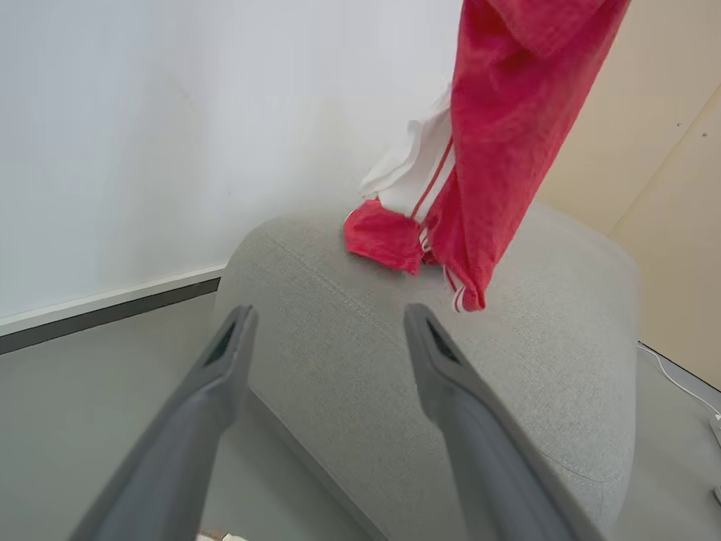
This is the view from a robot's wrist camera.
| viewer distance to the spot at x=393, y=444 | 399mm. |
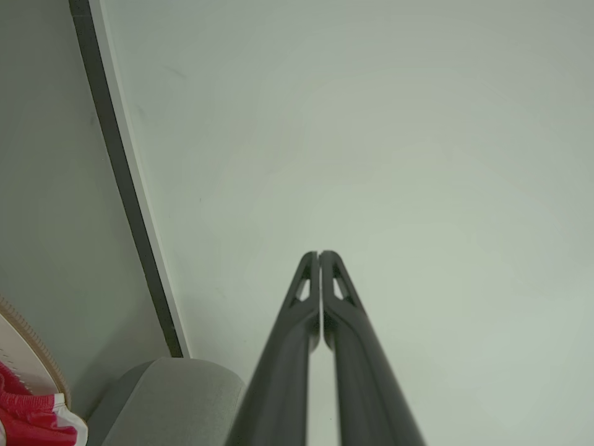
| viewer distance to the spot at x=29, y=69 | 522mm. |
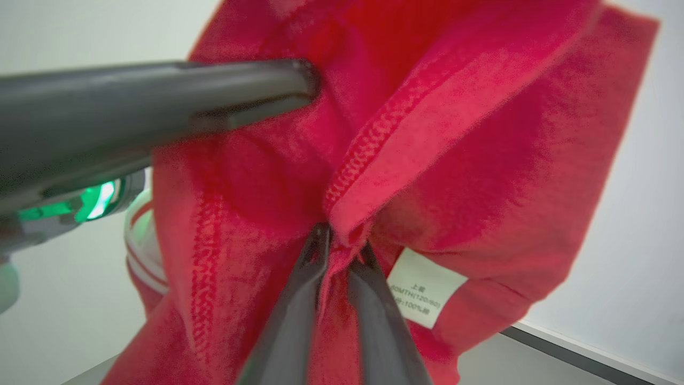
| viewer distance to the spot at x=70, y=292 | 438mm. |
